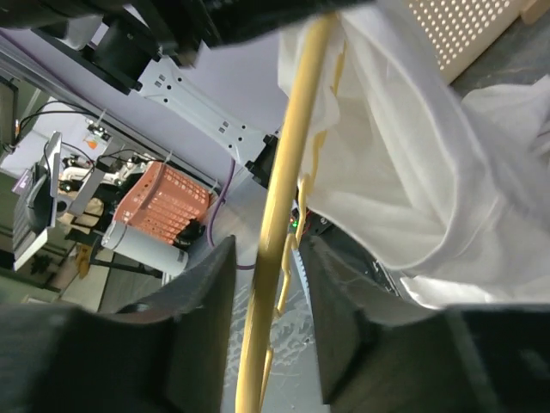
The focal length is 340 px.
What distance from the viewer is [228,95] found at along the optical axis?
78.6 cm

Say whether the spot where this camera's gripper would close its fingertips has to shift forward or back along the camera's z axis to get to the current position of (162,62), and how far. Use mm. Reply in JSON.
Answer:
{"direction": "forward", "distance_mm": 298}

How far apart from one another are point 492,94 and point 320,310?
40.5 centimetres

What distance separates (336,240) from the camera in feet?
1.689

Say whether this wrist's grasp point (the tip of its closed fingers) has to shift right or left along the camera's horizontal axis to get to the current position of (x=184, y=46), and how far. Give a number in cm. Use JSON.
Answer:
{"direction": "left", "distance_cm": 4.2}

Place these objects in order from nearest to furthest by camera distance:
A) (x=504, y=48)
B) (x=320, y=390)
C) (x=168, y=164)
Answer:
(x=320, y=390)
(x=504, y=48)
(x=168, y=164)

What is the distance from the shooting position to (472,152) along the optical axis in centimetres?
17.7

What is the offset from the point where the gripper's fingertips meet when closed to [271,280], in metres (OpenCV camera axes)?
(0.001, 0.011, -0.020)

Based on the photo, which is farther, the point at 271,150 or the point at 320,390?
the point at 271,150

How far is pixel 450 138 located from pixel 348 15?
0.083m

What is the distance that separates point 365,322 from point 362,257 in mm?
420

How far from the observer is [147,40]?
42.8cm

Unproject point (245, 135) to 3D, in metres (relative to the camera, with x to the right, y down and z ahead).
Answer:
(-0.044, -0.108, 0.503)

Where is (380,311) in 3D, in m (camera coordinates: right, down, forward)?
(0.022, 0.021, 0.070)

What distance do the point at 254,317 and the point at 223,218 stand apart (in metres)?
0.738

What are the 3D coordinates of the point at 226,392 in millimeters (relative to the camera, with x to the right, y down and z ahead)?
(-78, 297, 534)

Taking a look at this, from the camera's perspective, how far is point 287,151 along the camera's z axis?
135 mm

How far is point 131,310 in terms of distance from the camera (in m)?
0.069

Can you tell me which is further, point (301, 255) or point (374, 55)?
point (301, 255)

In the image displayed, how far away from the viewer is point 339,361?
0.078 meters

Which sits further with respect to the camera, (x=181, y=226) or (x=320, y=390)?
(x=181, y=226)

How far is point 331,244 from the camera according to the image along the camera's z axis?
1.706 feet

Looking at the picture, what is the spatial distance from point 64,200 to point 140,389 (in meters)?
0.818

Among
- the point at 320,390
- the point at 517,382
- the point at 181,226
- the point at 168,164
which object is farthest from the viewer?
the point at 181,226

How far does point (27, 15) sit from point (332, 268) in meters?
0.205

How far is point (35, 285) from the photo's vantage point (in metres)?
4.515

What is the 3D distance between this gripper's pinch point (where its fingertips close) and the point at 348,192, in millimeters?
103
